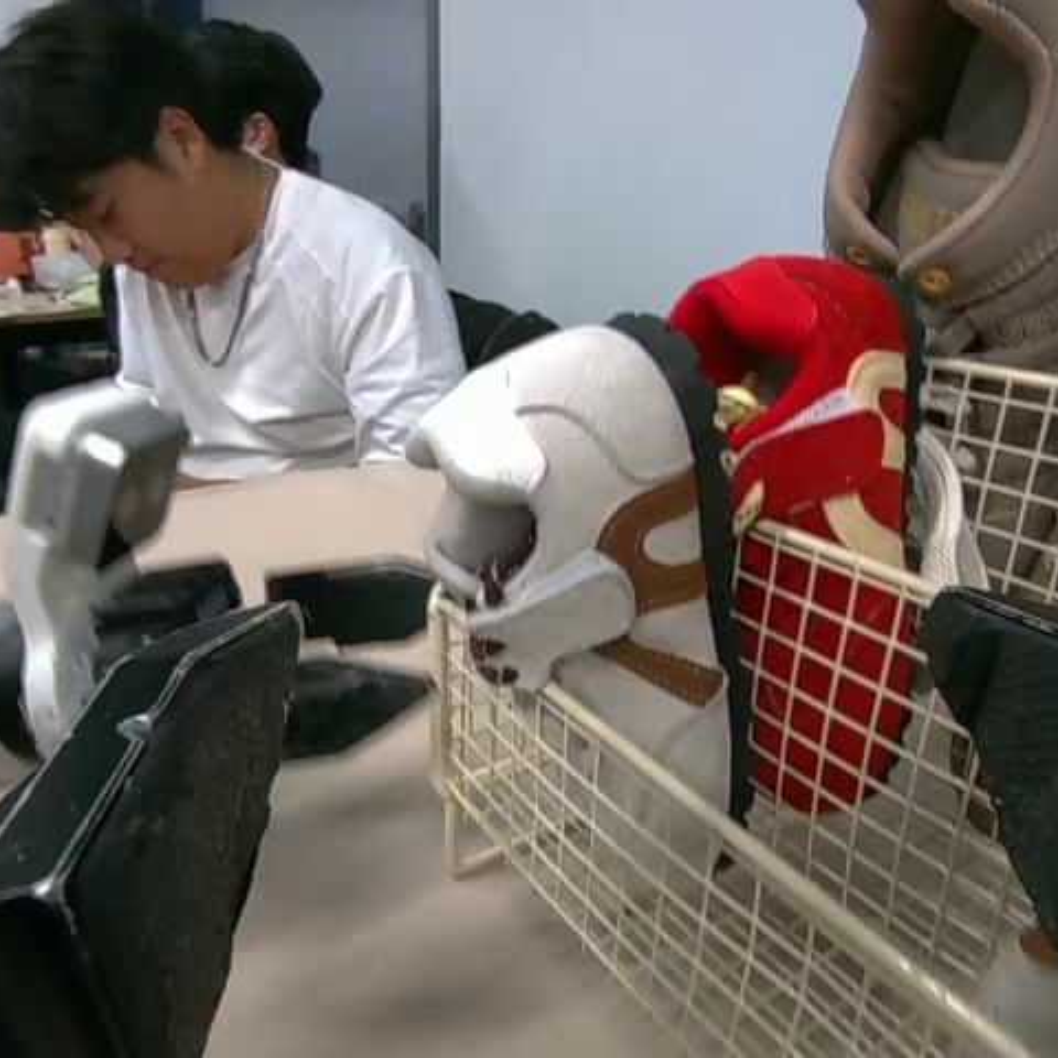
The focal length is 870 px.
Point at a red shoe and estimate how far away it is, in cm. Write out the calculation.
Location: (807, 329)
Opposite edges: (776, 259), (872, 782)
Size in the image = √((872 − 776)² + (782 − 259)²) = 532 px
Actual size ≈ 14.7 cm
Depth = focal length × actual size / size in the image = 870 × 14.7 / 532 = 24.0 cm
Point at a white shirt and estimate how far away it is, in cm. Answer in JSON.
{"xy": [349, 351], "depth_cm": 90.4}
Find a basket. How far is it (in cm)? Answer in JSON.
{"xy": [818, 915], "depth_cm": 17.9}
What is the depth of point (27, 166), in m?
0.79
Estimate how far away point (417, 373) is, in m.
0.88
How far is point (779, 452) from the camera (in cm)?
22.6
